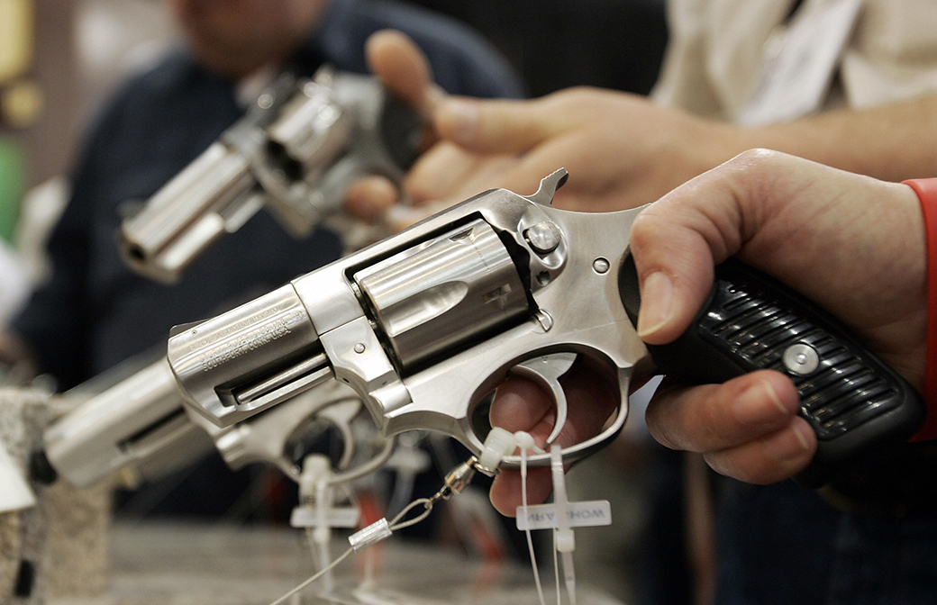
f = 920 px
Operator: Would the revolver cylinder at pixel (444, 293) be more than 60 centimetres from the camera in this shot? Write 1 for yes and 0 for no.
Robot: 0
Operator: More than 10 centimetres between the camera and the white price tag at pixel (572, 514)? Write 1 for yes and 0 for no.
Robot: 1
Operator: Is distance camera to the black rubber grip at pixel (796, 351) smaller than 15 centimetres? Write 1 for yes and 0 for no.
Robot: 0
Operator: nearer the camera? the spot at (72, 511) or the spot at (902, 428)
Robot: The spot at (902, 428).
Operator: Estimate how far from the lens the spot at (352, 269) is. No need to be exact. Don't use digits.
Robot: Twenty-six centimetres.
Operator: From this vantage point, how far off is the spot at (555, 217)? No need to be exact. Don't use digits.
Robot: Twenty-six centimetres.
